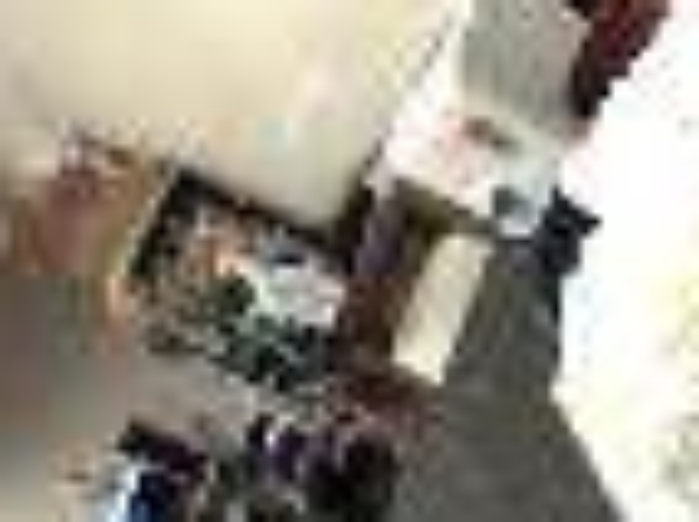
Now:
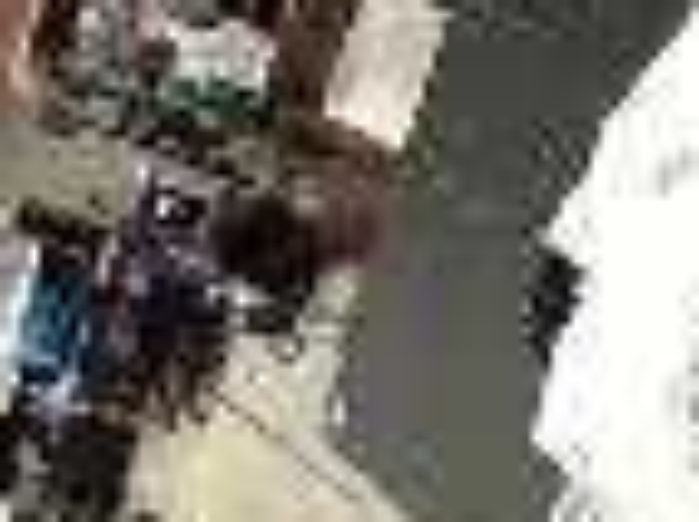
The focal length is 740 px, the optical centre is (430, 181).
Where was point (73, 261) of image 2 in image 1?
[172, 487]
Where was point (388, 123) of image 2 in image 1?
[438, 360]
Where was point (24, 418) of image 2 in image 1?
out of view
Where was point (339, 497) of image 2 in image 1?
out of view
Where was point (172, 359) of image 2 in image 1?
out of view
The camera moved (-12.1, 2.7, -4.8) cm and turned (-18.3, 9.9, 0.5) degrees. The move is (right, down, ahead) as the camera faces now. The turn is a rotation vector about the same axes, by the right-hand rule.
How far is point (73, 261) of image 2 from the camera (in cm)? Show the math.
Match in image 1: (172, 487)
Lens distortion: too large to triangulate
Estimated depth ≈ 466.8 cm
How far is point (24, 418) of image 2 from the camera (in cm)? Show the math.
Match in image 1: out of view, so can't triangulate
Estimated depth ≈ 491.7 cm
